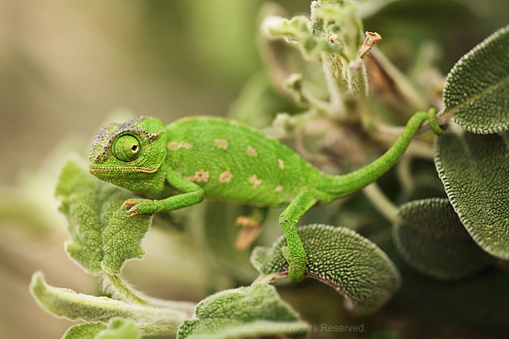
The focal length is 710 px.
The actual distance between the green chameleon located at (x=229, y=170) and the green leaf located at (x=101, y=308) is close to 2.4 inches.
